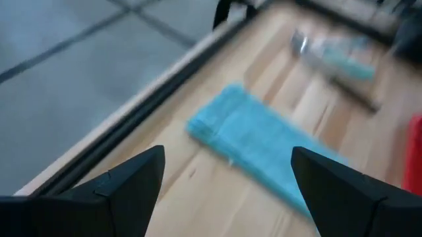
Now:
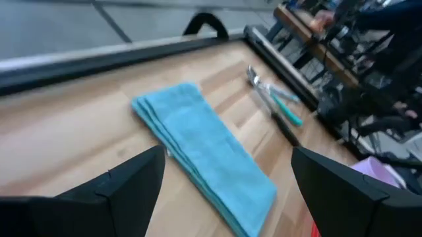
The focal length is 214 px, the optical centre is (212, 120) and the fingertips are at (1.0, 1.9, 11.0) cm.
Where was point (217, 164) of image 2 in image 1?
[277, 158]
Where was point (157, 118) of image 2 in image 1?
[212, 133]
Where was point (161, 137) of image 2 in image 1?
[222, 149]
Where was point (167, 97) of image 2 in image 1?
[215, 108]
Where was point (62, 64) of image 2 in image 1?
[130, 114]
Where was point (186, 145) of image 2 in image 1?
[244, 150]
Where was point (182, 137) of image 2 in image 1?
[239, 143]
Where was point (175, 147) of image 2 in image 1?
[235, 155]
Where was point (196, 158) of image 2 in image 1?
[256, 159]
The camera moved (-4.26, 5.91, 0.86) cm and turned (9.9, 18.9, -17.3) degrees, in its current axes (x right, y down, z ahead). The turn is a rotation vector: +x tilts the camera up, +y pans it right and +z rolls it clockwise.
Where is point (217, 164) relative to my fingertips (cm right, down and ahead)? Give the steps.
In image 1: (277, 158)
Lens distortion: small
Corrected for the turn = (277, 158) rotated by (-9.9, -18.9, 17.3) degrees = (187, 203)
Shift in y = 203 - 164 = 39 px
Pixels from centre = 203 - 120 = 83 px
Depth = (focal length · move down - pixels from centre · move ahead) / shift = (214 · 5.91 - 83 · 0.86) / 39 = (1264.74 - 71.38) / 39 = 1193.36 / 39 = 30.6 cm
Right of the camera = (x - centre x) · depth / focal length = (217 - 212) · 30.6 / 214 = 0.7 cm
Down from the camera = (y - centre y) · depth / focal length = (164 - 120) · 30.6 / 214 = 6.3 cm
Offset = (right, down, depth) - fingertips = (0.7, 6.3, 30.6) - (1.0, 1.9, 11.0) = (-0.3, 4.4, 19.6) cm
Is that point where the fingertips would close? no
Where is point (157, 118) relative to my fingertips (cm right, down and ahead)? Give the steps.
In image 1: (212, 133)
Lens distortion: small
Corrected for the turn = (212, 133) rotated by (-9.9, -18.9, 17.3) degrees = (128, 161)
Shift in y = 161 - 118 = 43 px
Pixels from centre = 161 - 120 = 41 px
Depth = (focal length · move down - pixels from centre · move ahead) / shift = (214 · 5.91 - 41 · 0.86) / 43 = (1264.74 - 35.26) / 43 = 1229.48 / 43 = 28.6 cm
Right of the camera = (x - centre x) · depth / focal length = (157 - 212) · 28.6 / 214 = -7.4 cm
Down from the camera = (y - centre y) · depth / focal length = (118 - 120) · 28.6 / 214 = -0.3 cm
Offset = (right, down, depth) - fingertips = (-7.4, -0.3, 28.6) - (1.0, 1.9, 11.0) = (-8.4, -2.2, 17.6) cm
Is that point where the fingertips would close? no
